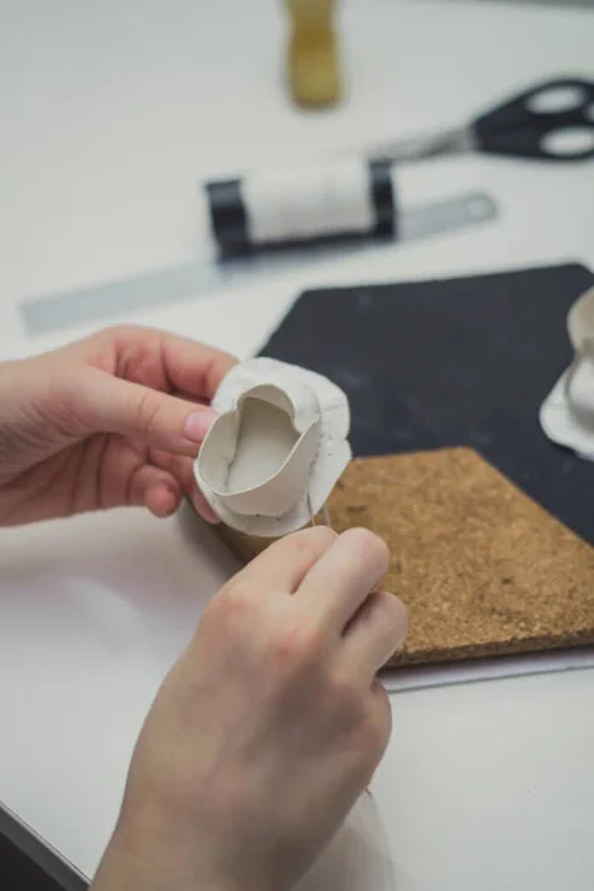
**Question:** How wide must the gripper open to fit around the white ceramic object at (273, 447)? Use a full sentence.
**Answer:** From the image, the width of the white ceramic object at (273, 447) is estimated at 6.0 cm.

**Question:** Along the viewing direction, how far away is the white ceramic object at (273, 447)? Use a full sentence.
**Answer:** Seen from the camera, the white ceramic object at (273, 447) lies at a depth of 63.5 cm.

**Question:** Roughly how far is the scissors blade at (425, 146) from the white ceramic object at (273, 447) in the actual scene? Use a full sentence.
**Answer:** The distance of the scissors blade at (425, 146) from the white ceramic object at (273, 447) is about 35.4 cm.

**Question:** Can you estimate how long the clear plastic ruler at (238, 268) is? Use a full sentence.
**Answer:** Measured along its longest side, the clear plastic ruler at (238, 268) is about 28.7 cm.

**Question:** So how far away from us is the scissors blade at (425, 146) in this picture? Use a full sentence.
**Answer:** In this image, the depth of the scissors blade at (425, 146) is roughly 91.8 cm.

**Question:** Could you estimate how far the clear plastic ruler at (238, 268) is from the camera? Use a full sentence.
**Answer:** The clear plastic ruler at (238, 268) sits 85.9 cm from the camera.

